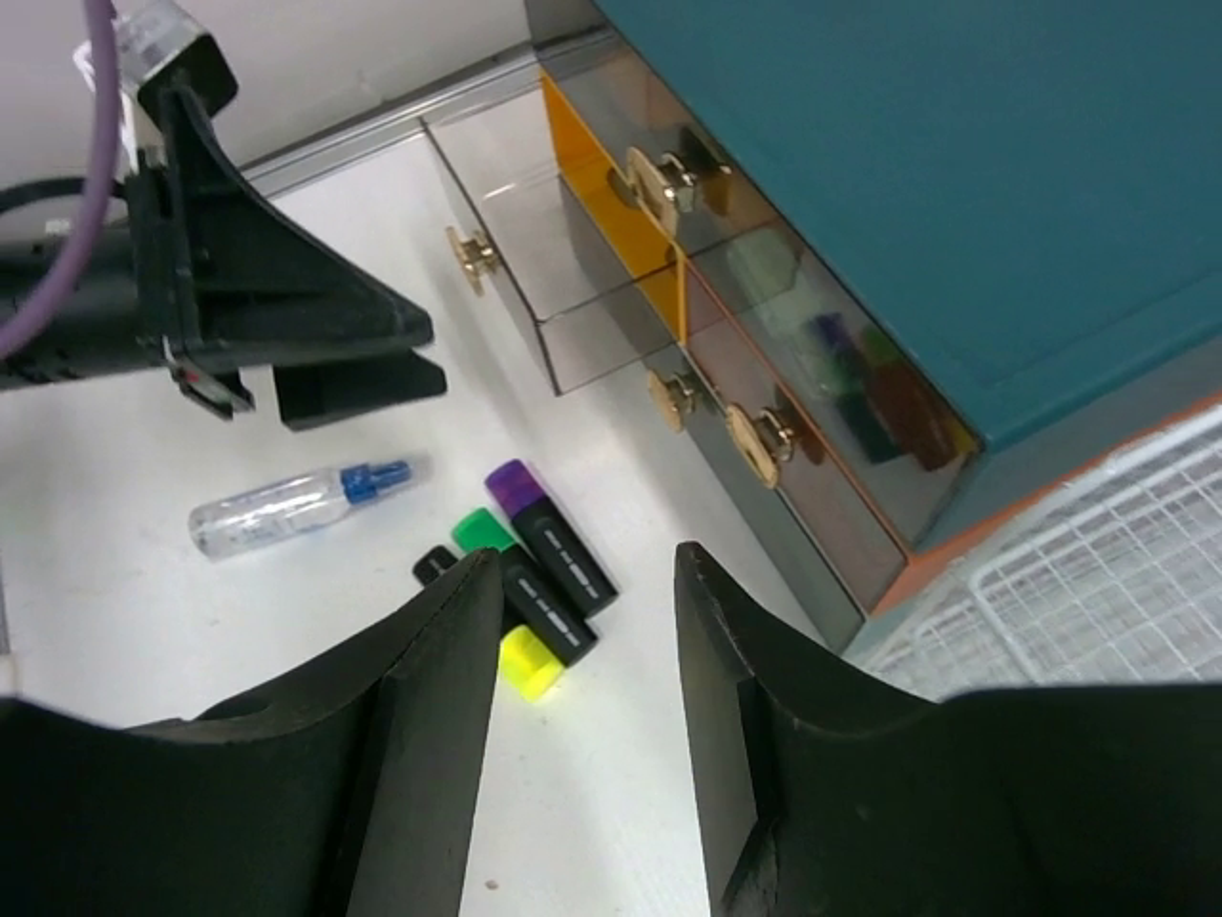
If I crop a thin strip at a time from the right side, which of the purple cap near (516, 488) or the bottle near (298, 505) stays in the picture longer?
Answer: the bottle
With the camera turned upside down around its lens axis, which side of the purple cap near (516, 488) would the bottle near (298, 505) be on, right or left?
Answer: right
